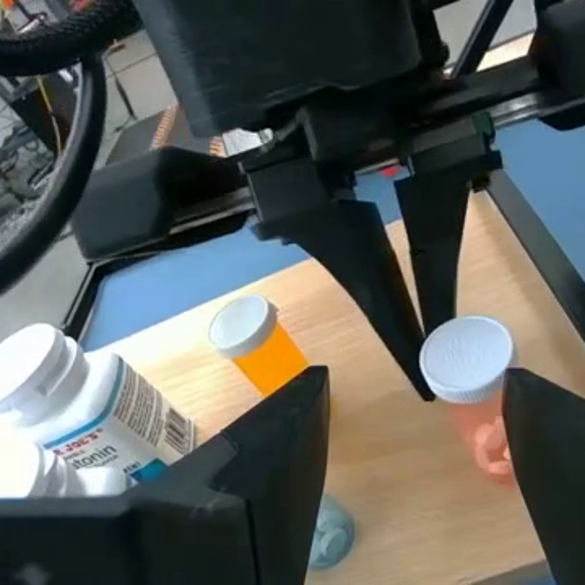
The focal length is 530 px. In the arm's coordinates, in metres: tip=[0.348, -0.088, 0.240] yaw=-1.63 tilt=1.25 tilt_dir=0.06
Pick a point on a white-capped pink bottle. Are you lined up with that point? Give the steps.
White-capped pink bottle: pixel (472, 390)
Where the gripper would land, going straight down: (497, 561)
Error right in the picture ~ 0.008 m, after correcting for the viewing angle (in raw pixels, the point is left of the landing spot)
Error up in the picture ~ 0.018 m
Picture right, in the arm's axes = (cos(yaw), sin(yaw)) = (cos(-1.63), sin(-1.63)) = (-0.059, -0.998)
Picture up, in the arm's axes = (-sin(yaw), cos(yaw)) = (0.998, -0.059)
Move = error right * picture right + error up * picture up = 0.008 * (-0.059, -0.998) + 0.018 * (0.998, -0.059) = (0.017, -0.009) m
New position = tip + move = (0.348, -0.088) + (0.017, -0.009) = (0.365, -0.097) m
Distance to move = sqrt(0.017**2 + (-0.009)**2) = 0.019 m
Lined up (within 0.02 m)? 0.019 < 0.02, so yes
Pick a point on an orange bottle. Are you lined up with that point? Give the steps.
Orange bottle: pixel (257, 345)
Where the gripper would land, going straight down: (497, 561)
Error right in the picture ~ -0.066 m
Error up in the picture ~ 0.064 m
Picture right, in the arm's axes = (cos(yaw), sin(yaw)) = (cos(-1.63), sin(-1.63)) = (-0.059, -0.998)
Picture up, in the arm's axes = (-sin(yaw), cos(yaw)) = (0.998, -0.059)
Move = error right * picture right + error up * picture up = -0.066 * (-0.059, -0.998) + 0.064 * (0.998, -0.059) = (0.068, 0.062) m
New position = tip + move = (0.348, -0.088) + (0.068, 0.062) = (0.416, -0.026) m
Distance to move = sqrt(0.068**2 + 0.062**2) = 0.092 m
Lined up (within 0.02 m)? 0.092 >= 0.02, so no
